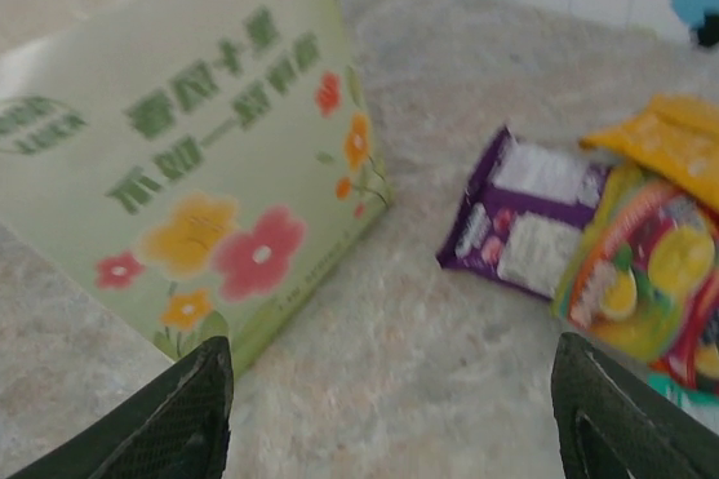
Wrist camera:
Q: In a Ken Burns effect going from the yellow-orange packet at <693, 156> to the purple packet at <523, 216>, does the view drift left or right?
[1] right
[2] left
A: [2]
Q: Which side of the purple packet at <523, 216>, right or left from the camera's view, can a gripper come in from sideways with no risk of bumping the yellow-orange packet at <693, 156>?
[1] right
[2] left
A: [2]
